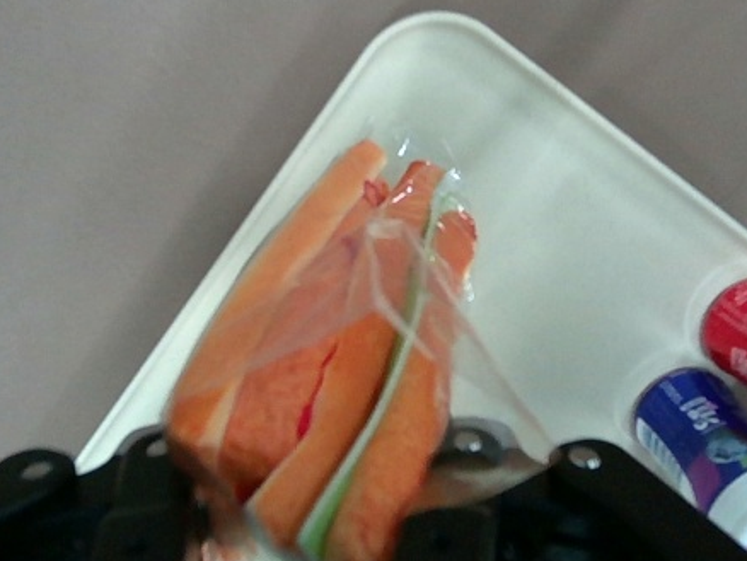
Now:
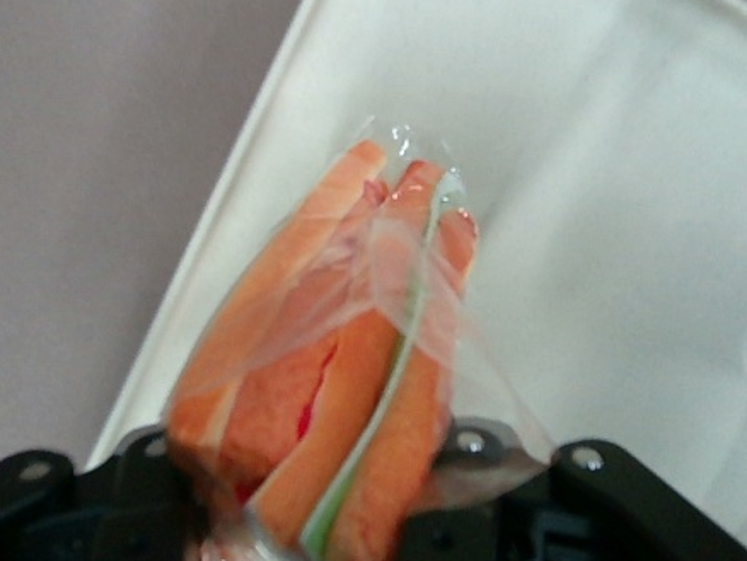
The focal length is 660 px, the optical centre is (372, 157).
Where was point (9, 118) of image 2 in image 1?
[93, 157]
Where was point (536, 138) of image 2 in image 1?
[481, 226]
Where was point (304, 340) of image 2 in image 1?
moved
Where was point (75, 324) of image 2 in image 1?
[114, 314]
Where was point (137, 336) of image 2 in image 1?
[159, 329]
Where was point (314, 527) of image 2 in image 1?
moved
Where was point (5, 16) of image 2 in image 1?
[104, 84]
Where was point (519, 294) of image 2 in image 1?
hidden
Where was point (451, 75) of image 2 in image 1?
hidden
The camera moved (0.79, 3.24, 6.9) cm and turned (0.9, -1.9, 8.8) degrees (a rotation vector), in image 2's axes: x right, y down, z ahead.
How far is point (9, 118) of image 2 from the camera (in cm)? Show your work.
Same point in image 1: (93, 157)
Lens distortion: small
Without the rotation = (93, 157) rotated by (-0.9, 1.9, -8.8) degrees = (122, 208)
Shift in x = 122 - 9 = 113 px
Pixels from centre = 122 - 372 = -250 px
Depth = (focal length · move right - pixels from centre · move ahead) / shift = (660 · 0.79 - (-250) · 6.9) / 113 = (521.4 - (-1725)) / 113 = 2246.4 / 113 = 19.9 cm
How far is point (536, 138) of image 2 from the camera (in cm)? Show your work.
Same point in image 1: (481, 226)
Lens distortion: small
Without the rotation = (481, 226) rotated by (-0.9, 1.9, -8.8) degrees = (514, 218)
Shift in y = 218 - 138 = 80 px
Pixels from centre = 218 - 157 = 61 px
Depth = (focal length · move down - pixels from centre · move ahead) / shift = (660 · 3.24 - 61 · 6.9) / 80 = (2138.4 - 420.9) / 80 = 1717.5 / 80 = 21.5 cm
